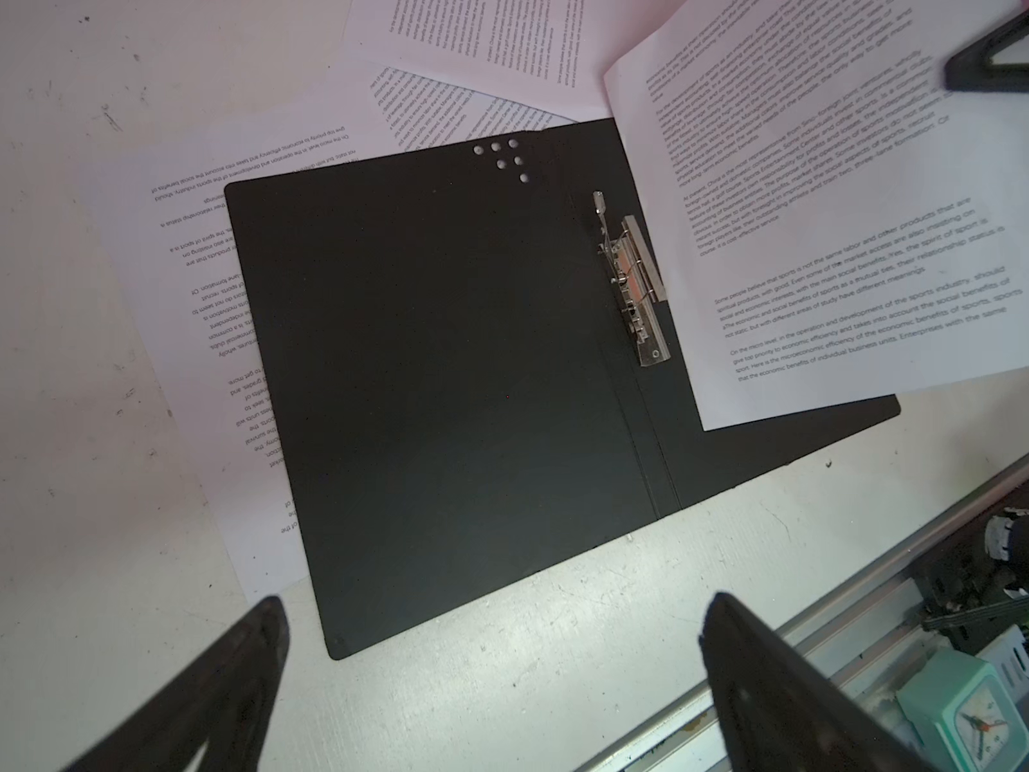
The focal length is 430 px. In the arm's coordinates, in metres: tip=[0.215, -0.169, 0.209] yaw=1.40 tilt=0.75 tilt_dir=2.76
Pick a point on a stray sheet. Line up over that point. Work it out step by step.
Stray sheet: pixel (191, 267)
Spot straight below the gripper: (428, 546)
Offset right in the picture ~ -0.165 m
Offset up in the picture ~ 0.170 m
Picture right, in the arm's axes = (cos(yaw), sin(yaw)) = (cos(1.40), sin(1.40)) = (0.170, 0.985)
Picture up, in the arm's axes = (-sin(yaw), cos(yaw)) = (-0.985, 0.170)
Move = offset right * picture right + offset up * picture up = -0.165 * (0.170, 0.985) + 0.170 * (-0.985, 0.170) = (-0.196, -0.134) m
Goal = tip + move = (0.215, -0.169) + (-0.196, -0.134) = (0.019, -0.303) m
Length of the move = sqrt((-0.196)**2 + (-0.134)**2) = 0.237 m
Lined up already (within 0.02 m)? 0.237 >= 0.02, so no
